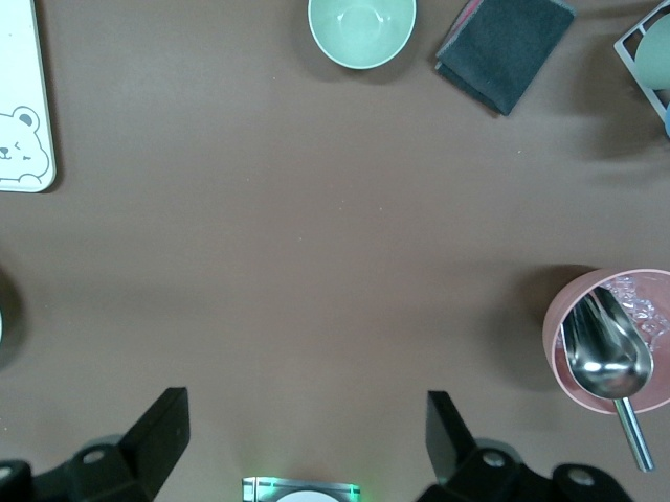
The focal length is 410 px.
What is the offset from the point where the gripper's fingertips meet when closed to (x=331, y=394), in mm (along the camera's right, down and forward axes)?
(1, 161, 465)

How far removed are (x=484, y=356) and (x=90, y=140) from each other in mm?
638

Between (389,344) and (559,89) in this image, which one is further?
(389,344)

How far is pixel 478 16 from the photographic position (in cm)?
47.7

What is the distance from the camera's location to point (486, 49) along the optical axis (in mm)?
487

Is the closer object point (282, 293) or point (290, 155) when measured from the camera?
point (290, 155)

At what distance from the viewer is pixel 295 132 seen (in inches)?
21.10

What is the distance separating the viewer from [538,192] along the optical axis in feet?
1.796

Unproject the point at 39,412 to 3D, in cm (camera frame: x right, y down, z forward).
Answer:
(-48.2, 25.9, 64.9)

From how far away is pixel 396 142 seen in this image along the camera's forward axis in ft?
1.760

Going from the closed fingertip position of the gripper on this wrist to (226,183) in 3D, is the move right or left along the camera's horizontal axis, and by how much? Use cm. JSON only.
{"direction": "left", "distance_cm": 14.1}

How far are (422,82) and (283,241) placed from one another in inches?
11.02

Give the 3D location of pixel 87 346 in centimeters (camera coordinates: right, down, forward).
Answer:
(-38.5, 14.5, 61.9)

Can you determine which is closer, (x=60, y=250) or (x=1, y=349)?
(x=60, y=250)

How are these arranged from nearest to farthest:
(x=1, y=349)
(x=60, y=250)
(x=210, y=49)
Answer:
(x=210, y=49), (x=60, y=250), (x=1, y=349)

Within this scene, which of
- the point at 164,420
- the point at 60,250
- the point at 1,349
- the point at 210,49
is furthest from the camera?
the point at 1,349

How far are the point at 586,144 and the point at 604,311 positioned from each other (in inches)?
8.61

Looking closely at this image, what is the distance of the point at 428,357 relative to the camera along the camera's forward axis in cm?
60.9

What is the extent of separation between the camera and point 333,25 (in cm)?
48.7

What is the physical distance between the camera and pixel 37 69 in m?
0.522

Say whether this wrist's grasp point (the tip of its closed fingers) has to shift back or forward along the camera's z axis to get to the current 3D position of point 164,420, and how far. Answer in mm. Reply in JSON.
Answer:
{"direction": "back", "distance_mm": 35}

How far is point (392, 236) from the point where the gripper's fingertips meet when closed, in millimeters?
420

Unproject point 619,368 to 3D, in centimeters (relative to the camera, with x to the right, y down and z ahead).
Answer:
(34.9, 14.4, 49.7)

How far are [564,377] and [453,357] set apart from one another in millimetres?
148

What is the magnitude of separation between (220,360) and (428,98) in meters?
0.480

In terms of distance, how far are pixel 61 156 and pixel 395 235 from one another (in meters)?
0.472

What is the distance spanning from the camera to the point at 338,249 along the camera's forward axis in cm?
57.3
